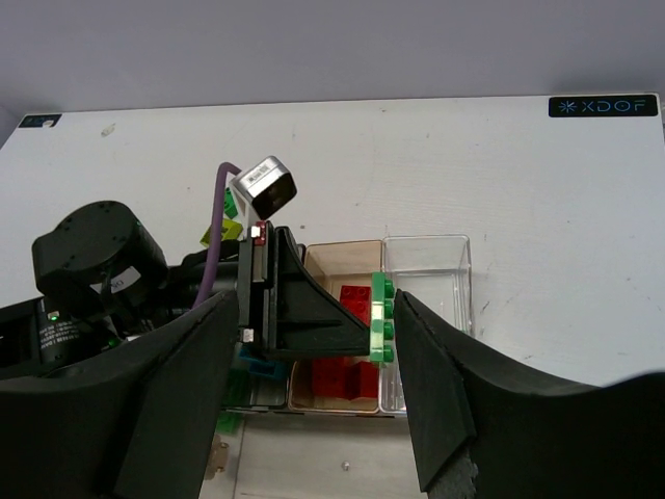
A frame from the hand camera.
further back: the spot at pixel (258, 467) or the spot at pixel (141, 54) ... spot at pixel (141, 54)
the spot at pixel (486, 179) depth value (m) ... 0.471
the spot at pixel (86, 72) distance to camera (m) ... 0.686
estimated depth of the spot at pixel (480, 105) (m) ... 0.524
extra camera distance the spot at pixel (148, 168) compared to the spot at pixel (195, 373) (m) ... 0.547
